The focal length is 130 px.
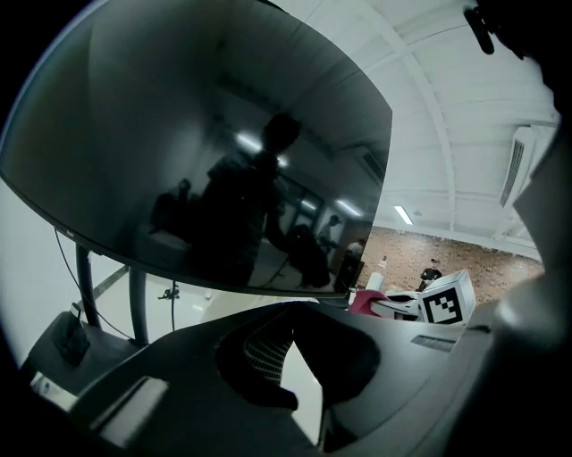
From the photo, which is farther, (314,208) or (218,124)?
(314,208)

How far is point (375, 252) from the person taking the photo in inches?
160.96

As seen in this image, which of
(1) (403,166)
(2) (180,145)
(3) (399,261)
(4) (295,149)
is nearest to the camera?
(2) (180,145)

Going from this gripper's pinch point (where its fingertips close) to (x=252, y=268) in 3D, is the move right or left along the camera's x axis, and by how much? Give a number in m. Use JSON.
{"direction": "left", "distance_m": 0.066}

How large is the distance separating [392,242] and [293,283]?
487.0 centimetres

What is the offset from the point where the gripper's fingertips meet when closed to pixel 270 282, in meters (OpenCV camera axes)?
(-0.040, 0.040, 0.117)

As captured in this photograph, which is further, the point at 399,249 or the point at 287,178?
the point at 399,249

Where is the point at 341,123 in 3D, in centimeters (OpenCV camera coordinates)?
(11.5, -23.0, 23.7)

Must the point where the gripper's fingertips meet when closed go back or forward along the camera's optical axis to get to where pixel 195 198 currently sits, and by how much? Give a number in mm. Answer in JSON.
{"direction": "forward", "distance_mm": 47}

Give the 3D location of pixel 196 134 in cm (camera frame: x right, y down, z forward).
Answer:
(-12.4, -12.9, 13.9)

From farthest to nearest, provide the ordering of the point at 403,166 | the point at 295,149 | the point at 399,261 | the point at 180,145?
1. the point at 399,261
2. the point at 403,166
3. the point at 295,149
4. the point at 180,145

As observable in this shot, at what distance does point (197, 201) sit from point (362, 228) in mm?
351

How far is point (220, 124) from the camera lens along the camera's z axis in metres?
0.150

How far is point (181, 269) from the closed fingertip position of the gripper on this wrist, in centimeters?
17.0

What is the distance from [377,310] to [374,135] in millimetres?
439

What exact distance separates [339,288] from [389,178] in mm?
3026

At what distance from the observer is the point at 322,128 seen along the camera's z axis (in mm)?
219

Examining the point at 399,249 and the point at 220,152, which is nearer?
the point at 220,152

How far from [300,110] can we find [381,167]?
0.915 ft

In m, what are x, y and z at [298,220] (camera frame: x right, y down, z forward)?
(0.016, -0.017, 0.231)

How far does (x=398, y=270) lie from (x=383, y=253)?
697mm

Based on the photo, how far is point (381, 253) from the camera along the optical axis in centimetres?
394.0

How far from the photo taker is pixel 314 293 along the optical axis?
0.918 ft

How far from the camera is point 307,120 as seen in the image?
203 millimetres

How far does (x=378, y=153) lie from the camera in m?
0.311

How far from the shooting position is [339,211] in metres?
0.272

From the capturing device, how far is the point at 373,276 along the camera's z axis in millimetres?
3787
